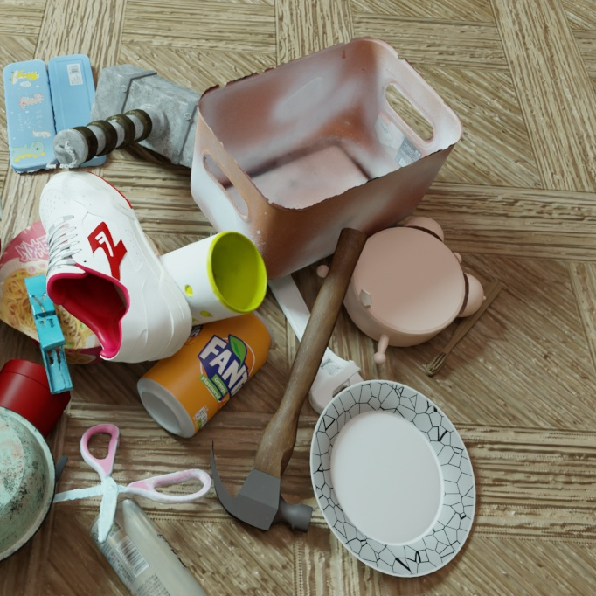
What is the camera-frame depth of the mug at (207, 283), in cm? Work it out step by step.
Edge pixels: (182, 293), (263, 260)
Physical size parallel to the image plane ≈ 8.9 cm
Size in pixels = sqrt((263 - 182)^2 + (293 - 260)^2) = 87 px
Focal length ≈ 800 px
Depth = focal length * physical size / size in pixels = 800 * 8.9 / 87 = 81.8 cm
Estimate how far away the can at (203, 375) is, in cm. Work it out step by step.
Edge pixels: (152, 418), (262, 319)
Physical size parallel to the image plane ≈ 15.4 cm
Size in pixels = sqrt((262 - 152)^2 + (418 - 319)^2) = 148 px
Depth = focal length * physical size / size in pixels = 800 * 15.4 / 148 = 83.2 cm
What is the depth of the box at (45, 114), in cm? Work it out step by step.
Edge pixels: (51, 58), (51, 169)
Physical size parallel to the image plane ≈ 14.9 cm
Size in pixels = 169 - 58 = 111 px
Depth = focal length * physical size / size in pixels = 800 * 14.9 / 111 = 107.4 cm
